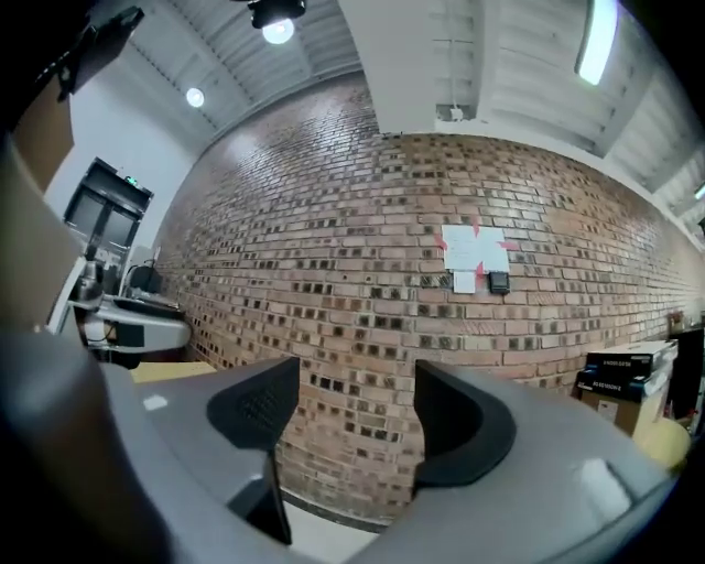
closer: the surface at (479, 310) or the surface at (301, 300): the surface at (479, 310)
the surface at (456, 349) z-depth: 21.8 in
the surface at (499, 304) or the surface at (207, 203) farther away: the surface at (207, 203)
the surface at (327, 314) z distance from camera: 29.3 in
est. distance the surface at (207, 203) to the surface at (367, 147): 79.7 in
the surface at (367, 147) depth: 38.3 in
